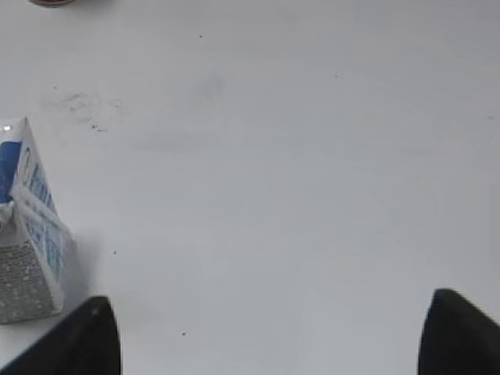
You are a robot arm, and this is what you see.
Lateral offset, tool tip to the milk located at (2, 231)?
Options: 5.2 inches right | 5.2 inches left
5.2 inches left
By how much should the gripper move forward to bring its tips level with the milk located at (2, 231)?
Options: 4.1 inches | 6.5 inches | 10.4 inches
6.5 inches
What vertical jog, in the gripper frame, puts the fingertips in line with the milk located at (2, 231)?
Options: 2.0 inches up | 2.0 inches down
2.0 inches down
